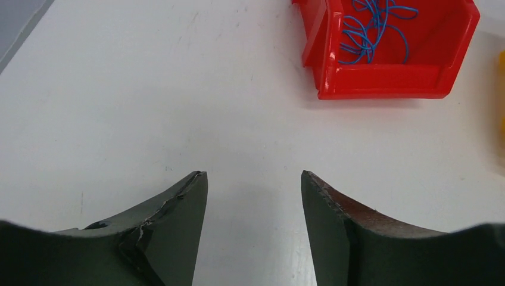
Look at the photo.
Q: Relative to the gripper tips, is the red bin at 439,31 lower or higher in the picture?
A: Higher
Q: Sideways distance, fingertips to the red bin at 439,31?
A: Right 16.2 cm
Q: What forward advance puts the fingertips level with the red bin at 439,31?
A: 13.9 cm
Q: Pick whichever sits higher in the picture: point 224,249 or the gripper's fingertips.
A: The gripper's fingertips
